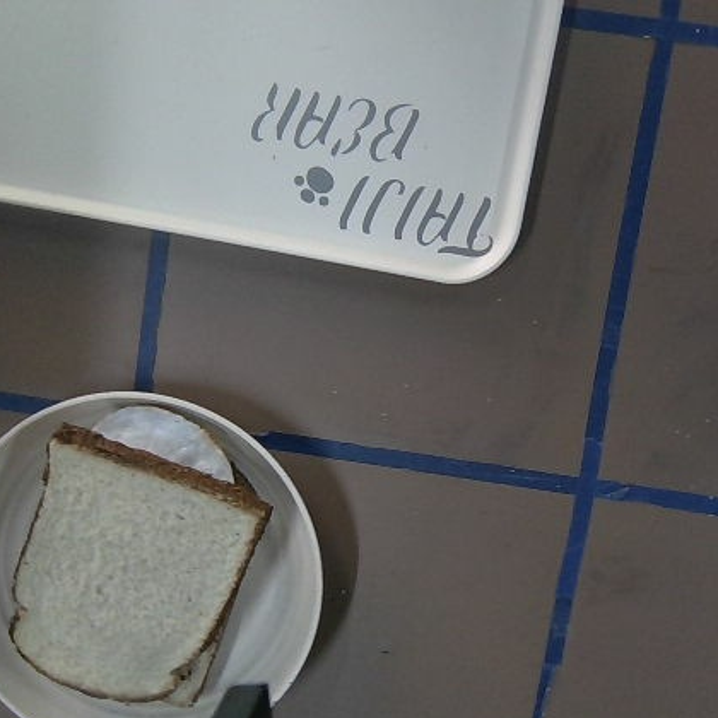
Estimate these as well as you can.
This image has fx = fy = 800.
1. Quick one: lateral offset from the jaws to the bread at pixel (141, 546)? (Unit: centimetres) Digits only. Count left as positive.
16.6
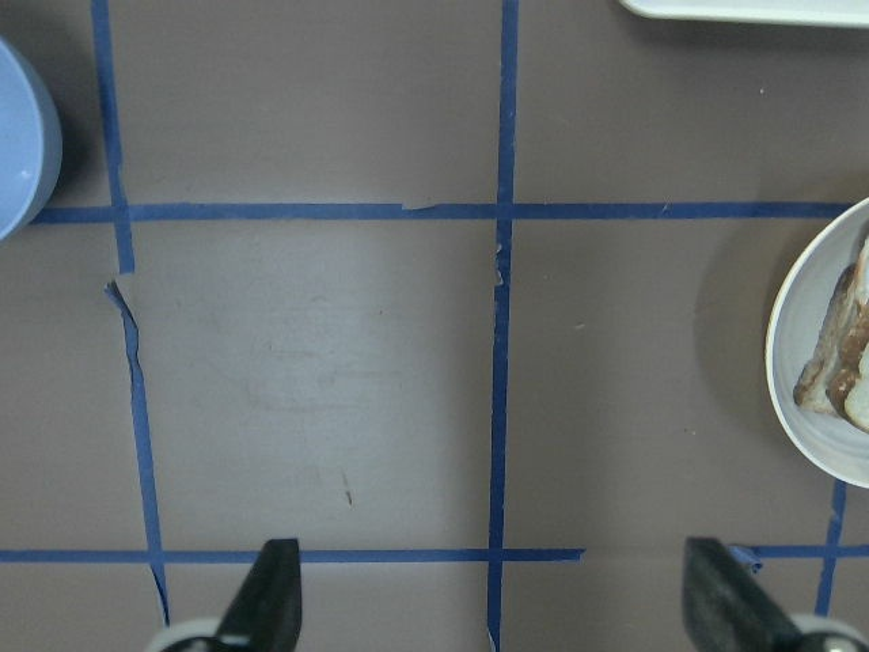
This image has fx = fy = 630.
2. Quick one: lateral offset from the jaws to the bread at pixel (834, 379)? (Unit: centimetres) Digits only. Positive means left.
-23.2
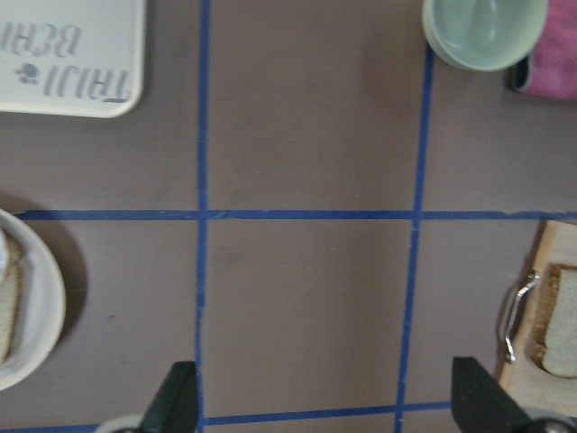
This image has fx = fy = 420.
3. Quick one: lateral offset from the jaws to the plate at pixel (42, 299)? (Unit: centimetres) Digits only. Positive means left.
26.6
